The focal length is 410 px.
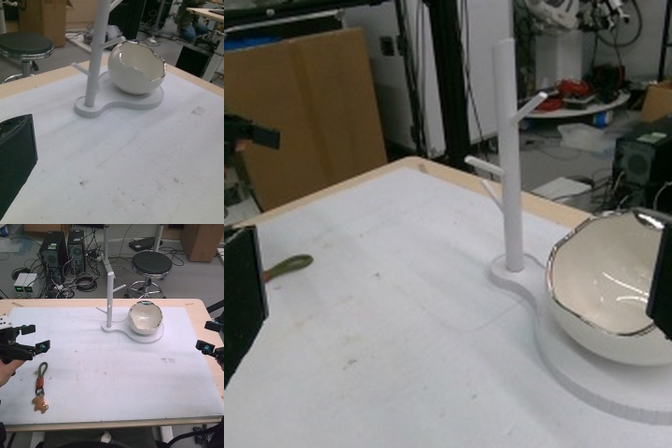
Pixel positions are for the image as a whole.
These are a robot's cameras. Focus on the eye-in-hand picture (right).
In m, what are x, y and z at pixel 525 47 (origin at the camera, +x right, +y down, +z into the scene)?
(0.614, -1.419, 3.320)

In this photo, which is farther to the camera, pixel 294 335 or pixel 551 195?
pixel 551 195

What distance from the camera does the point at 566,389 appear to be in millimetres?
347

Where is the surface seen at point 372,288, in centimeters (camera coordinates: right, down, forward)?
(-9.5, 8.1, 50.1)

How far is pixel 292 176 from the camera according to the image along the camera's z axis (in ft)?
6.641

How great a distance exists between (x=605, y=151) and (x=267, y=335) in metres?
2.589

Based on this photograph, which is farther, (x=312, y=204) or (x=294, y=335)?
(x=312, y=204)

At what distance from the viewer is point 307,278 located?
1.755 ft

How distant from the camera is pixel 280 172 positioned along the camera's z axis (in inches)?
78.37

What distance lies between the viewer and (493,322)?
0.426m

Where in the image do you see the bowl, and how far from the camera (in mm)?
(605, 288), 384 mm

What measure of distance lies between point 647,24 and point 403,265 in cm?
336.5

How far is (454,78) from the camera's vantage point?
1322mm

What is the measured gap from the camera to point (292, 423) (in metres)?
0.341

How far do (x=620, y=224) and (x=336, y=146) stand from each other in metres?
1.908

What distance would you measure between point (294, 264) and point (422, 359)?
271 millimetres

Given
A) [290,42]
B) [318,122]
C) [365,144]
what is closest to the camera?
[290,42]

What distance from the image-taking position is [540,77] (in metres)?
3.408
